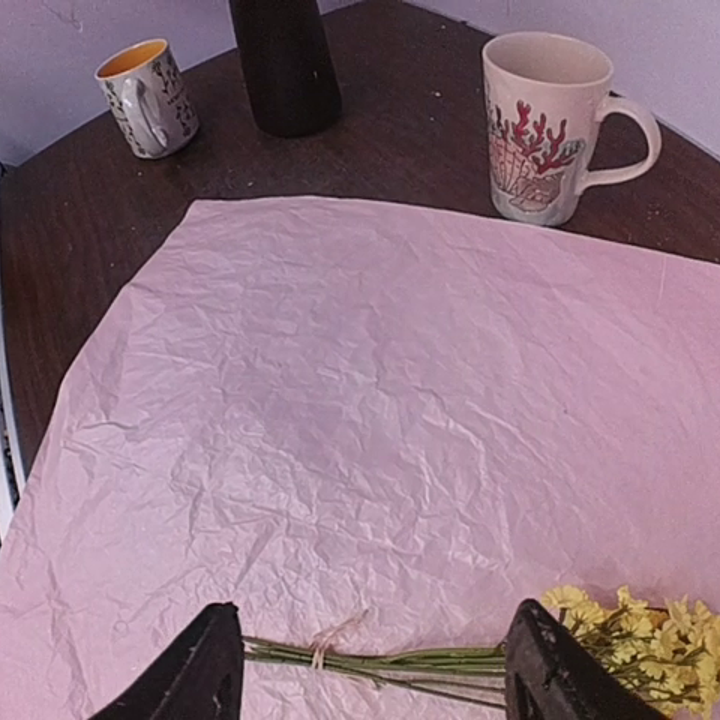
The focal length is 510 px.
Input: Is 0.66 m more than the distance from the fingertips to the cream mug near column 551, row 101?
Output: yes
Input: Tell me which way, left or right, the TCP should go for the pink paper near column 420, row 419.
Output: My answer: right.
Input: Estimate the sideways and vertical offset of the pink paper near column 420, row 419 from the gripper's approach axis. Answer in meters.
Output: It's 0.034 m right and 0.075 m down.
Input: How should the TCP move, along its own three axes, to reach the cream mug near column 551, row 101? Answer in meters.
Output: It's 0.118 m right, 0.124 m up and 0.263 m forward.
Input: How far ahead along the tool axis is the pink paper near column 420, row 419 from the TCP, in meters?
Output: Around 0.211 m forward.
